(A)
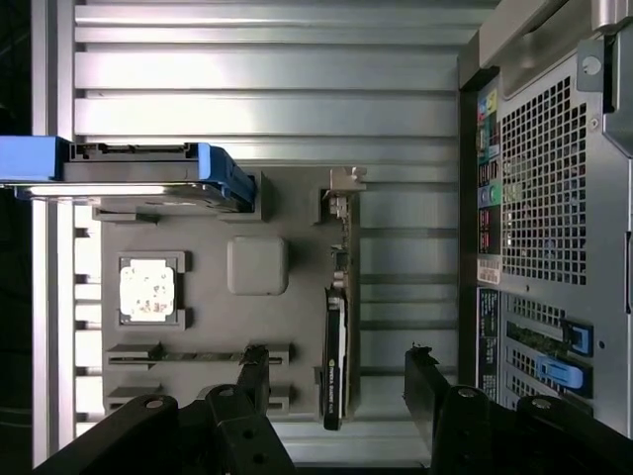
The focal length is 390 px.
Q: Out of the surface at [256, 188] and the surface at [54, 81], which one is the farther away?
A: surface at [54, 81]
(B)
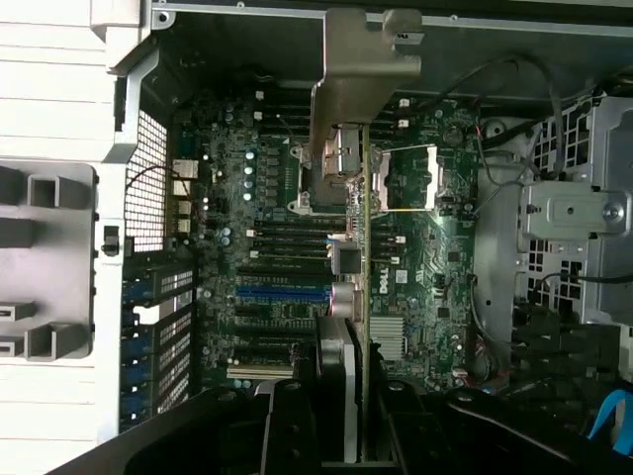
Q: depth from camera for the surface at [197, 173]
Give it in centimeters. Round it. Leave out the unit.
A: 37
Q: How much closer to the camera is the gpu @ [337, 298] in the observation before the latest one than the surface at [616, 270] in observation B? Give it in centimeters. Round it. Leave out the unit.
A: 7
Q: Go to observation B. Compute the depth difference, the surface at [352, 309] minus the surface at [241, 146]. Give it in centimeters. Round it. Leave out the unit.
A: -25
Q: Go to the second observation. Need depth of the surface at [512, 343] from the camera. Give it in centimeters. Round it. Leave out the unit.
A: 36
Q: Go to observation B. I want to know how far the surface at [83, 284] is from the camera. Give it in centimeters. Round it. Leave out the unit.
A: 41
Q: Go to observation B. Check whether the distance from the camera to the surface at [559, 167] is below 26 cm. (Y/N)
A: N
